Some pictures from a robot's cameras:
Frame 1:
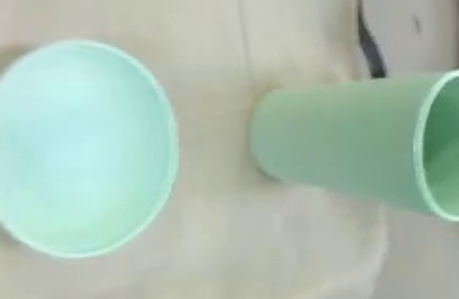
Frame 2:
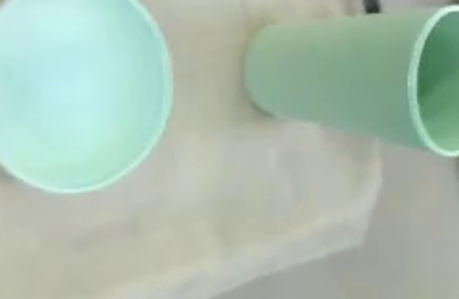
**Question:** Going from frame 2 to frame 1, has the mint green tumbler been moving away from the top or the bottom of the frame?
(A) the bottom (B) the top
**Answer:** B

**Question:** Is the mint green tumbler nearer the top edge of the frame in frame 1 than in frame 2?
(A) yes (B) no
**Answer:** B

